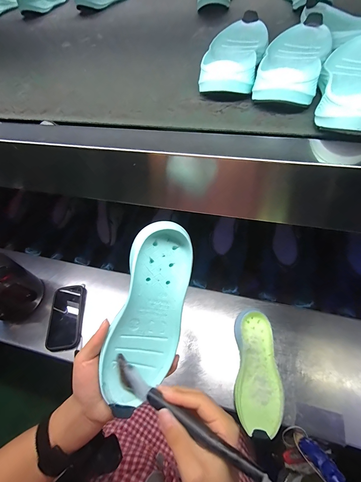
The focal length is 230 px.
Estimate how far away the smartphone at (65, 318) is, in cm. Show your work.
Edges: (70, 286), (62, 351)
Physical size across the view ~ 17.0 cm
Size in the image = sqrt((70 - 62)**2 + (351 - 286)**2) = 65 px
Depth = focal length * physical size / size in the image = 230 * 17.0 / 65 = 60.2 cm
